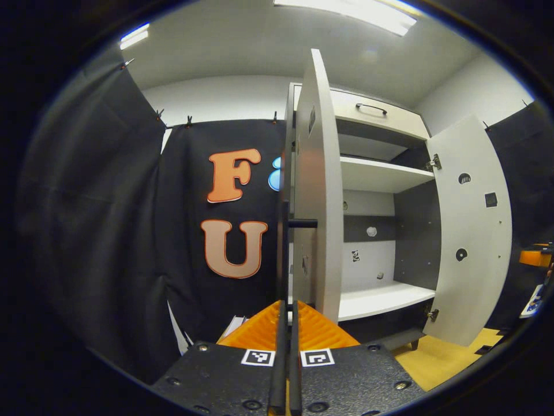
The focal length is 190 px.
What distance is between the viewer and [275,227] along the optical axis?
8.78 inches

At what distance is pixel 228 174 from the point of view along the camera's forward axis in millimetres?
234

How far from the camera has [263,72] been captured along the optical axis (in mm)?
289

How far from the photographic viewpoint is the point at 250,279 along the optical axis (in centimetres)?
21.5

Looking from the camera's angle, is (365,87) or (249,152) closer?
(249,152)

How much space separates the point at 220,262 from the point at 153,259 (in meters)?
0.10

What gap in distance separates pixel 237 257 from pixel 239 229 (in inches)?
1.59

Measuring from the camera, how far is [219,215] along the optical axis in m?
0.23

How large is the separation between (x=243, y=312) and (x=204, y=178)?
0.684 feet

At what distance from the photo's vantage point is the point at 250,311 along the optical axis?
0.680ft

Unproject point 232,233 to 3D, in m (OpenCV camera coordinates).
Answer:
(-0.056, 0.036, 0.222)

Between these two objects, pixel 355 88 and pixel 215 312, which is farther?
pixel 355 88

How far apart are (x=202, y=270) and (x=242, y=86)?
0.36 metres

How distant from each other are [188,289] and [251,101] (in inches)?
13.46

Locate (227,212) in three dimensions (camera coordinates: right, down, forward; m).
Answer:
(-0.063, 0.006, 0.226)

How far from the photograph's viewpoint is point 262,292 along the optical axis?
0.21 m

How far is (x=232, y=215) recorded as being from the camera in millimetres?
226

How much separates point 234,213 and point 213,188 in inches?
1.86

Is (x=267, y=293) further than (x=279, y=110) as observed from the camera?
No

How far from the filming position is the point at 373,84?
299mm

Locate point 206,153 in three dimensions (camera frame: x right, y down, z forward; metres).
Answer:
(-0.101, -0.088, 0.240)
